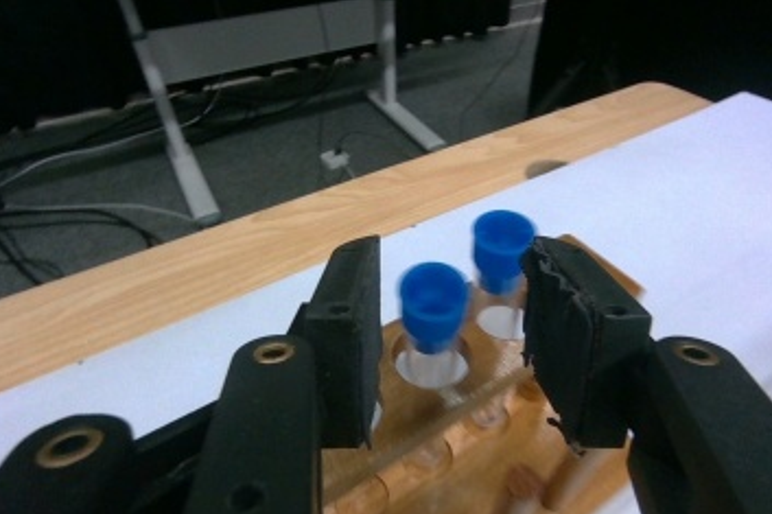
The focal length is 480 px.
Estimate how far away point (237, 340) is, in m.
0.249
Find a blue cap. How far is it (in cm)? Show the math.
Pixel: (431, 289)
Endpoints: (434, 263), (434, 353)
Span in pixels = 353 − 263 = 90 px
True span ≈ 2.1 cm
Depth = focal length × true span ÷ span in pixels = 480 × 2.1 ÷ 90 = 11.2 cm
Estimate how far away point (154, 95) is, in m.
1.333
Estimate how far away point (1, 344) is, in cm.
26.6
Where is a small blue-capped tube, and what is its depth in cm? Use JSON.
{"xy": [431, 364], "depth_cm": 12.0}
